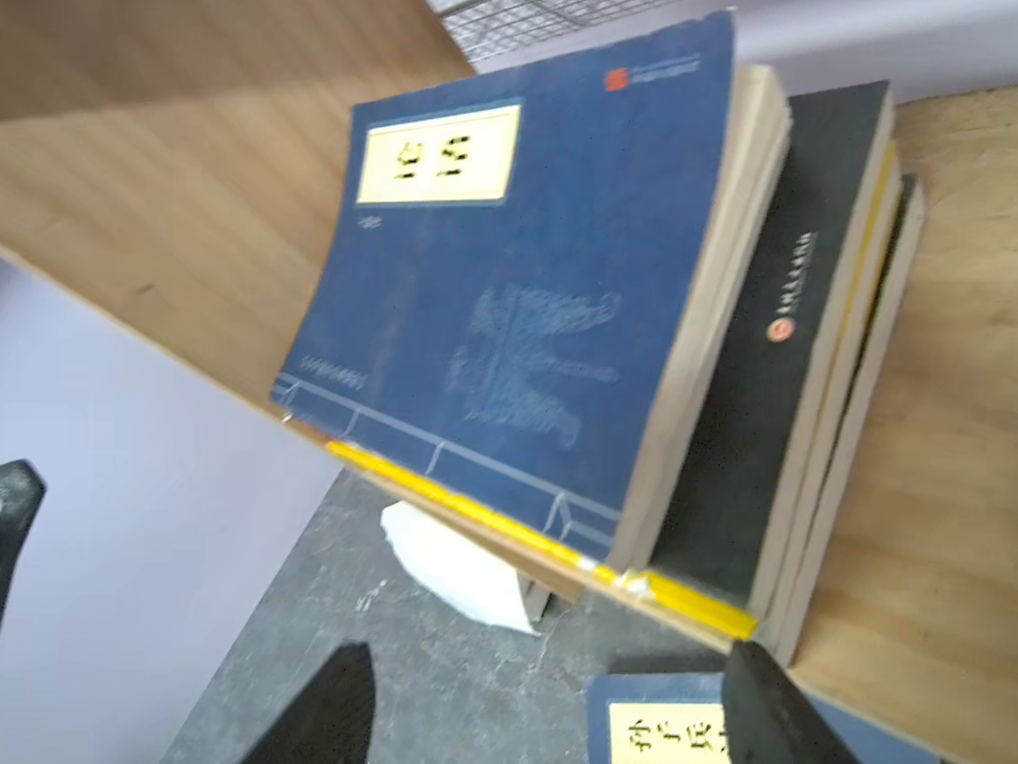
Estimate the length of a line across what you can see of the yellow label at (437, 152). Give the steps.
Actual size ~ 3.3 cm
Endpoints: (437, 118), (439, 202)
Size in pixels = sqrt((439 - 437)**2 + (202 - 118)**2) = 84 px
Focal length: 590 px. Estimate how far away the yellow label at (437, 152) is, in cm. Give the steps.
Distance = focal length * actual size / size in pixels = 590 * 3.3 / 84 = 23.2 cm
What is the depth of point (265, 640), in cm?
58.9
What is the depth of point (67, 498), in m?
0.537
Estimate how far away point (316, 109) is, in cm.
26.1
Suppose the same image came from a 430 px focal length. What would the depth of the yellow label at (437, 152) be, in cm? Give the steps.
Distance = focal length * actual size / size in pixels = 430 * 3.3 / 84 = 16.9 cm
